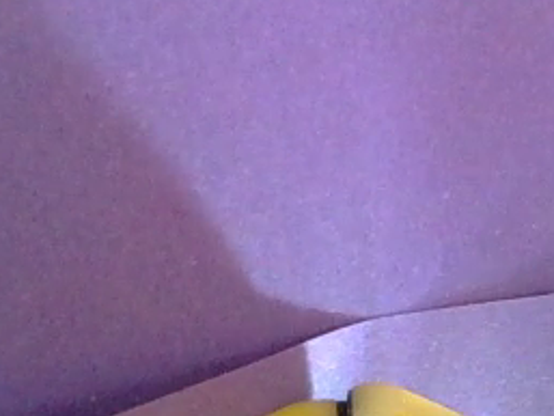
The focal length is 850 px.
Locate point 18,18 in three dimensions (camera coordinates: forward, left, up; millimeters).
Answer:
(65, 19, 14)

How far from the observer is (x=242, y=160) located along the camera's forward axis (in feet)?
0.27

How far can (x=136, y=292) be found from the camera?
77 millimetres

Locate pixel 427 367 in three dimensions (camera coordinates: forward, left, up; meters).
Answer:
(0.107, -0.019, -0.020)

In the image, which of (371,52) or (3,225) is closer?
(3,225)

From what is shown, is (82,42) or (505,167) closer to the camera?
(82,42)

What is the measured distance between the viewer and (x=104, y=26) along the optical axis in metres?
0.07

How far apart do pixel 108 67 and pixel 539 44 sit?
64 millimetres

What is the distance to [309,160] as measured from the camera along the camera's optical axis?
8.7cm

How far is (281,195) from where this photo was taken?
0.09 metres

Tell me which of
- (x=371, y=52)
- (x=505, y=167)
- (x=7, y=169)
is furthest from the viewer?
(x=505, y=167)

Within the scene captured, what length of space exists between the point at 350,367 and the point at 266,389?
13mm

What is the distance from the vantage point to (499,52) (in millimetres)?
105

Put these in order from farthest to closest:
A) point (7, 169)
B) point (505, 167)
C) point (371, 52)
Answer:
point (505, 167), point (371, 52), point (7, 169)

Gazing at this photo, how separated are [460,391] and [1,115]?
0.07 m

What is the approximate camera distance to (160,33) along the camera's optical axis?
7.3 centimetres

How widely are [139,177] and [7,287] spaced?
14mm

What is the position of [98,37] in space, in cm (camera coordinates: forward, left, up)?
(6.9, 1.4, 1.4)

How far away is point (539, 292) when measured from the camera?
0.12 meters

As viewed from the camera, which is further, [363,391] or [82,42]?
[363,391]

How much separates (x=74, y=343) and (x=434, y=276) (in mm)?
48

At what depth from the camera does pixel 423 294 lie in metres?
0.10
